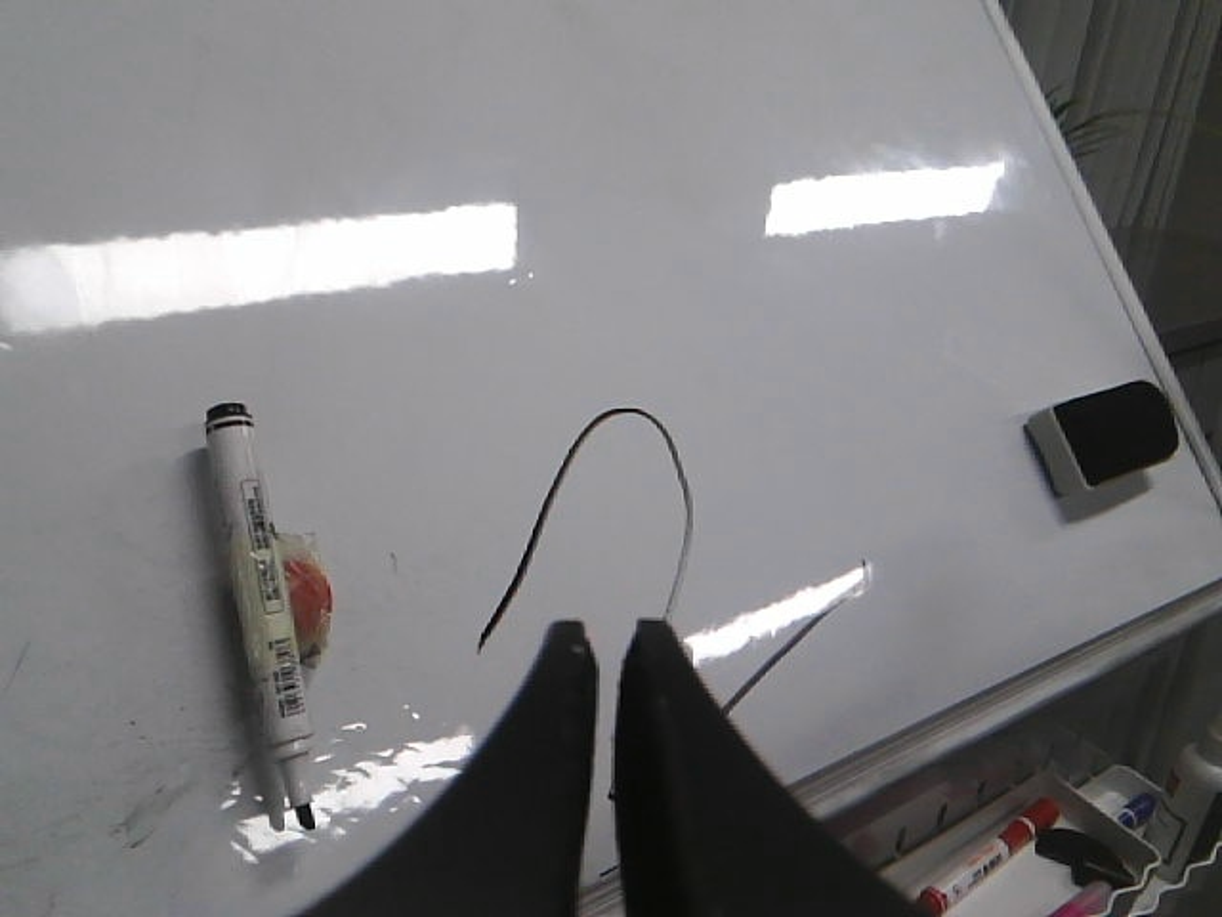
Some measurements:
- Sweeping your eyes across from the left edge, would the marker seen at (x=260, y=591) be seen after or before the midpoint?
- before
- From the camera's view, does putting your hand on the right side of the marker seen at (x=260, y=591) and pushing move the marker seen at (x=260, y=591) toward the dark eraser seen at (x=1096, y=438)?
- no
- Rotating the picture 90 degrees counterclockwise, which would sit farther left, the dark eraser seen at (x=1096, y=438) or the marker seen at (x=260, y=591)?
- the dark eraser
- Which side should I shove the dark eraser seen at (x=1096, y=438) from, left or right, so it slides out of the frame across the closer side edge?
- left
